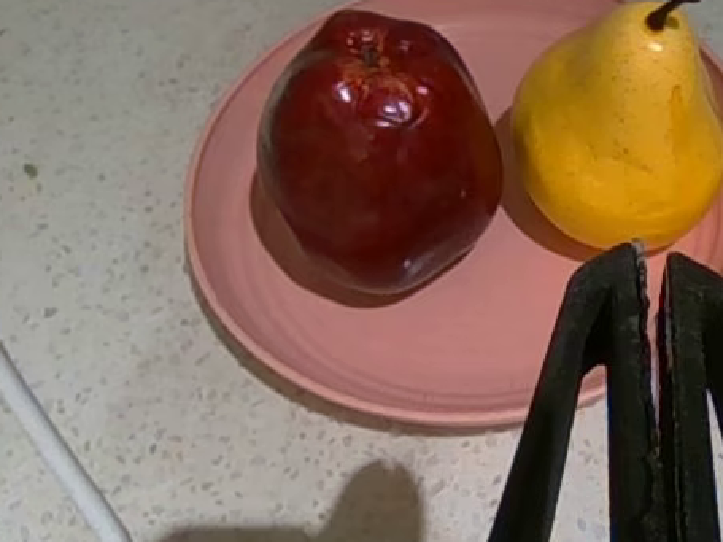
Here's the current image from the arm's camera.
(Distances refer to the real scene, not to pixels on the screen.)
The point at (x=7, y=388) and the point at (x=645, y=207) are 21.9 cm apart.
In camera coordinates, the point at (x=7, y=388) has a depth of 36.6 cm.
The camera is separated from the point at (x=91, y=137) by 43.1 cm.
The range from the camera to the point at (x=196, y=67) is 44.7 cm.
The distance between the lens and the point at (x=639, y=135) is 30.7 cm.
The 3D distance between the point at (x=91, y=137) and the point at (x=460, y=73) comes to 17.6 cm.
